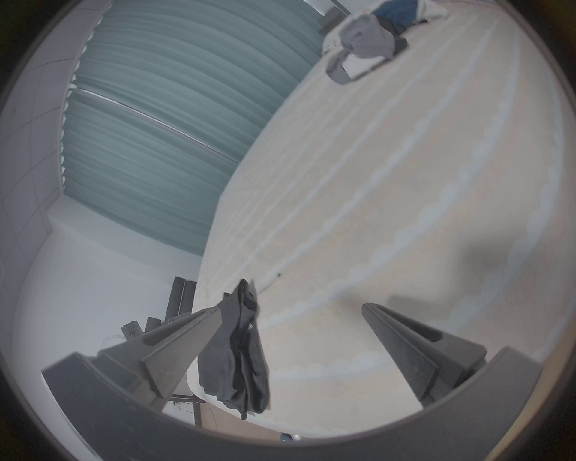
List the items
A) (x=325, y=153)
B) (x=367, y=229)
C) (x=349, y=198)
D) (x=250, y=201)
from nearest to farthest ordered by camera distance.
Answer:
(x=367, y=229) < (x=349, y=198) < (x=325, y=153) < (x=250, y=201)

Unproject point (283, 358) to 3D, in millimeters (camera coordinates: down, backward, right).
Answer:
(163, -166, -6)

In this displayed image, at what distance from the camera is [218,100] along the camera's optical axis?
3.505 feet

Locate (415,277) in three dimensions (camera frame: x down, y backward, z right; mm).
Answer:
(37, -100, 102)

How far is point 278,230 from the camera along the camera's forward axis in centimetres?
29.1

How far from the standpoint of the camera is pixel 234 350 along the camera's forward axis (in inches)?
8.26

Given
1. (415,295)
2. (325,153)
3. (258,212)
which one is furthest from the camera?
(258,212)

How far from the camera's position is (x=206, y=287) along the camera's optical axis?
0.57 meters

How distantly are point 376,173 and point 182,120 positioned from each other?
5.656ft

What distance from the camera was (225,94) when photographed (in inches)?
41.21

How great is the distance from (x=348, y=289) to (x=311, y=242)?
84 millimetres

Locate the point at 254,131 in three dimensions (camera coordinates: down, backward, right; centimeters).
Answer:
(-95.6, -133.2, -31.6)

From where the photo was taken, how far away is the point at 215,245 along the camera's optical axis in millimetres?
714

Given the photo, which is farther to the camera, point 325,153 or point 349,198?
point 325,153

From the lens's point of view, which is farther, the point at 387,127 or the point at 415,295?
the point at 387,127

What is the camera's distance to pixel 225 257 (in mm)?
497

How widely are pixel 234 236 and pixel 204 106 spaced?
1.40 m

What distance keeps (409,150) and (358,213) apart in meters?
0.10

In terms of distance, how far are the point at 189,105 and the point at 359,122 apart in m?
1.60

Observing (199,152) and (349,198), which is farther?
(199,152)

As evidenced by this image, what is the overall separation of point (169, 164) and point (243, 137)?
2.779 feet

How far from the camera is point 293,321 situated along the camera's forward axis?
180mm

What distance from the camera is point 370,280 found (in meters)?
0.13
